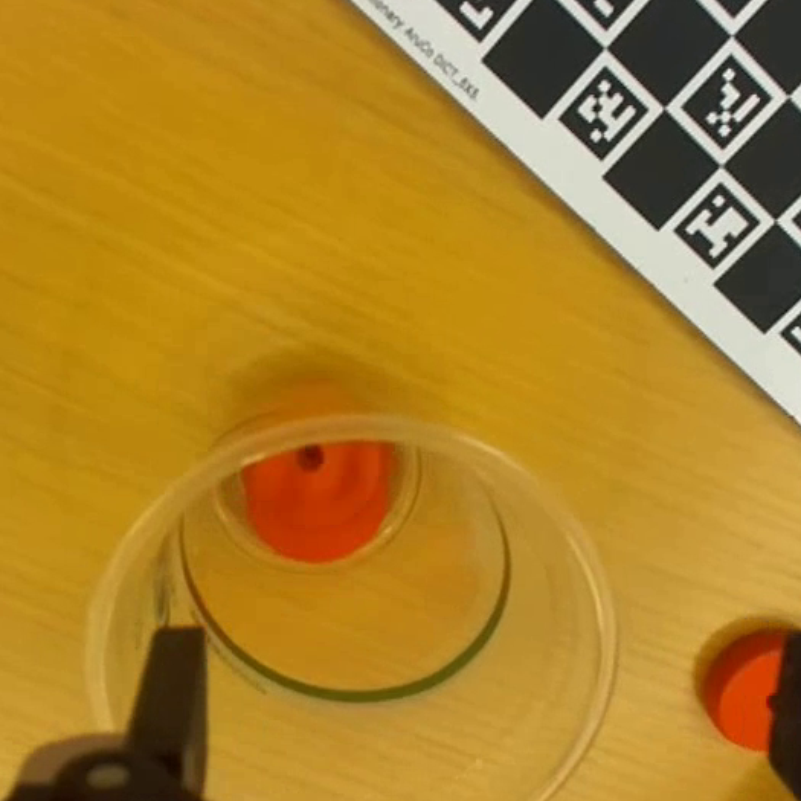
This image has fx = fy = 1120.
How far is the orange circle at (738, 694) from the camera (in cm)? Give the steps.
True size ≈ 3.2 cm
Endpoints: (730, 741), (749, 634)
Size in pixels = √((749 - 730)² + (741 - 634)²) = 109 px
Distance = focal length · true size / size in pixels = 1120 · 3.2 / 109 = 32.9 cm
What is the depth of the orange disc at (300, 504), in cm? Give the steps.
True size ≈ 3.6 cm
Endpoints: (245, 509), (390, 497)
Size in pixels = √((390 - 245)² + (509 - 497)²) = 145 px
Distance = focal length · true size / size in pixels = 1120 · 3.6 / 145 = 27.8 cm
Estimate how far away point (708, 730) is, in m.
0.34
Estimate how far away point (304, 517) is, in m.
0.27
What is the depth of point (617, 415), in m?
0.30
